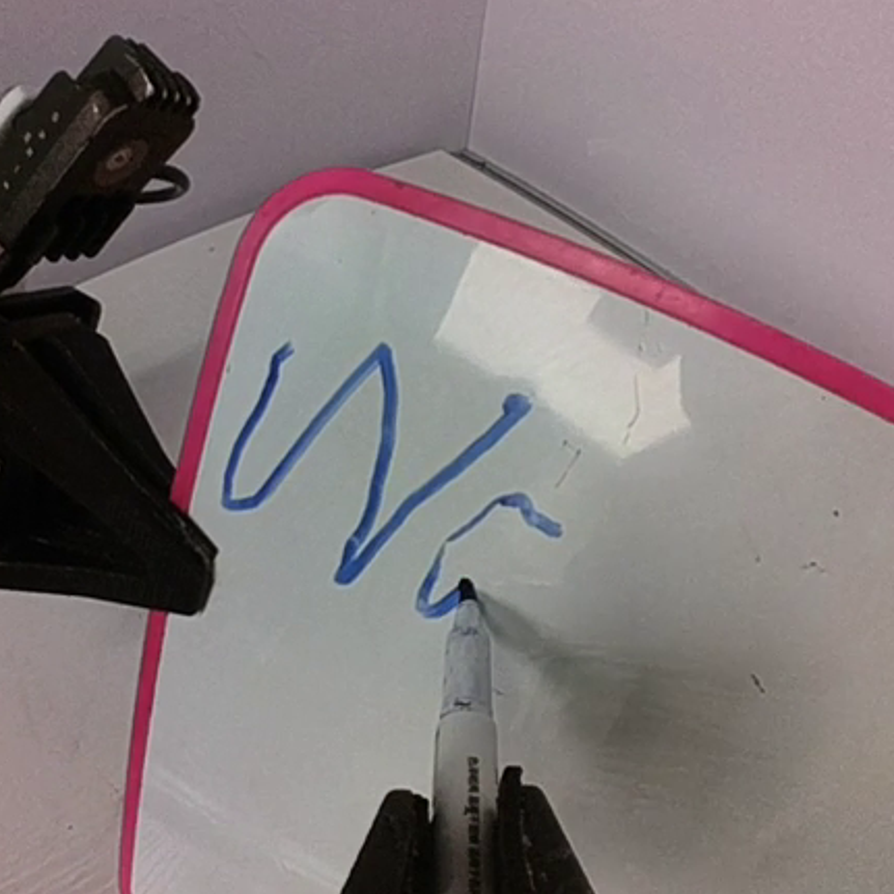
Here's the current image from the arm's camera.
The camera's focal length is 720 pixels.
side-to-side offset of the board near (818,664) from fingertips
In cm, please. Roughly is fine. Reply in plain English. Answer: Should be 7 cm right.
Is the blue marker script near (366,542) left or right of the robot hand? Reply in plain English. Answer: Left, no doubt.
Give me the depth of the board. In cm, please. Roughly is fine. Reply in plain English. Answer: I'd estimate 12 cm.
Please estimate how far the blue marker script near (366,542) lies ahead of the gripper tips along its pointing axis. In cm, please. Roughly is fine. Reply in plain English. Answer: About 6 cm along the axis.
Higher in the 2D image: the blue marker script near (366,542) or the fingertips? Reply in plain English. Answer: In the 2D image, the blue marker script near (366,542) appears higher than the fingertips.
